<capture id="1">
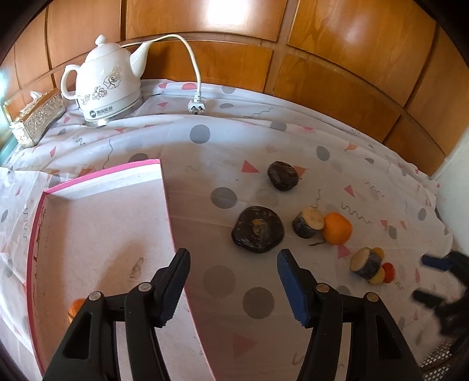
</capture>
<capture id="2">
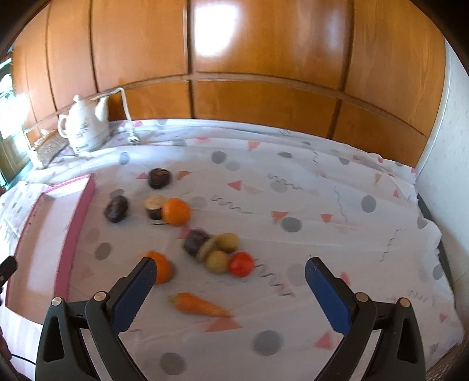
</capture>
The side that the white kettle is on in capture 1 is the left.
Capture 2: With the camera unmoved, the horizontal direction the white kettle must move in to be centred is right.
